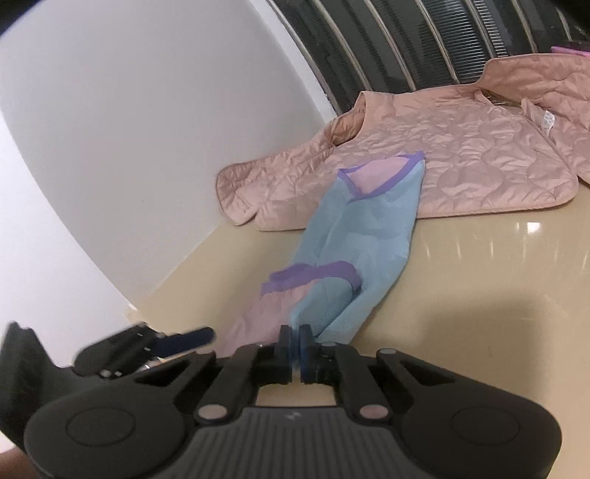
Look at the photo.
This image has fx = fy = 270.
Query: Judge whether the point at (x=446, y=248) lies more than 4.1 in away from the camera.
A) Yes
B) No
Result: A
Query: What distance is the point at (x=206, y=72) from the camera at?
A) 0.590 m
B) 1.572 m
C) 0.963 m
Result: A
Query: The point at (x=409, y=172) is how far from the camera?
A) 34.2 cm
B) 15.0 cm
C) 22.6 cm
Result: A
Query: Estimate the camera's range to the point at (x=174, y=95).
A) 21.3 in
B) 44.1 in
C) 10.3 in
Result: A
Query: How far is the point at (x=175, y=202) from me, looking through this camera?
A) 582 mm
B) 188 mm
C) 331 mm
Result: A
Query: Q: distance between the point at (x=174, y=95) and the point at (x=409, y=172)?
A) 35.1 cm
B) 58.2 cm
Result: B
